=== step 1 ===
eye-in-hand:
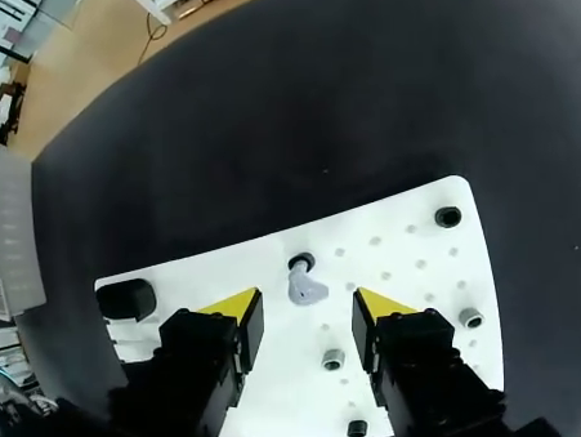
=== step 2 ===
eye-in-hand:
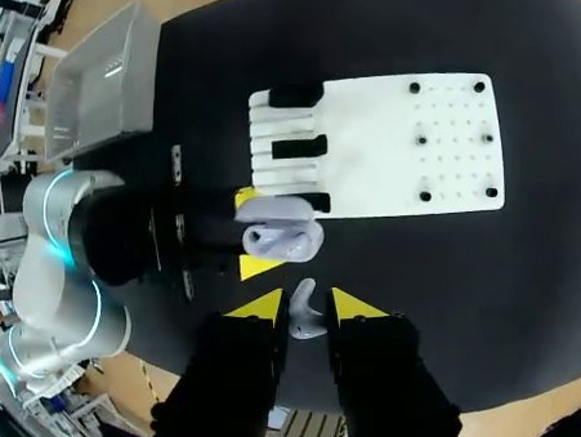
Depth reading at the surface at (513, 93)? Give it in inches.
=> 8.5in
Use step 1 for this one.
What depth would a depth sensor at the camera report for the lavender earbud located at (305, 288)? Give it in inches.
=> 4.5in
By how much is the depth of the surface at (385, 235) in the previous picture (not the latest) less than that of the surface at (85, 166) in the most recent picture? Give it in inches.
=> 12.8in
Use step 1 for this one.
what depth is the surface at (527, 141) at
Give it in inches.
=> 4.6in
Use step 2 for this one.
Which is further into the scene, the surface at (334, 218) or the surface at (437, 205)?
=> The surface at (334, 218)
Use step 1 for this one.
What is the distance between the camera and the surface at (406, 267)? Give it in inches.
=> 5.2in
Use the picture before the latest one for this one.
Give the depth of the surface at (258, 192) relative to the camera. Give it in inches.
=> 6.4in
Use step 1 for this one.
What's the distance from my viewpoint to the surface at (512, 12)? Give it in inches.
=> 4.3in
